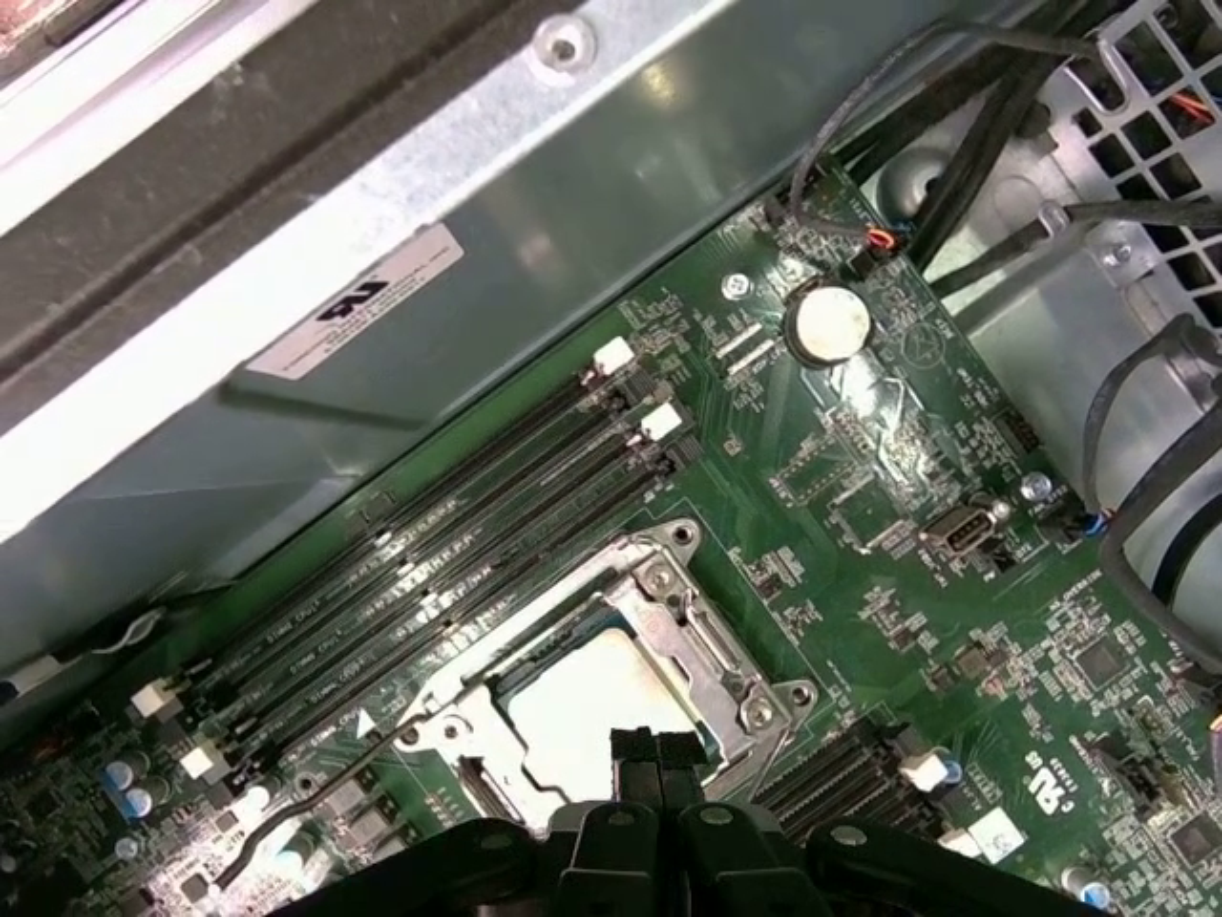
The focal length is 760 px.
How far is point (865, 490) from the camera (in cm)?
20.9
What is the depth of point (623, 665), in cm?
20.1
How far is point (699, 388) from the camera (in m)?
0.208
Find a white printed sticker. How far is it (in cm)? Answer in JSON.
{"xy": [430, 253], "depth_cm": 9.8}
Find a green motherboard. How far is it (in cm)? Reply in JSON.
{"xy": [867, 516], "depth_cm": 21.0}
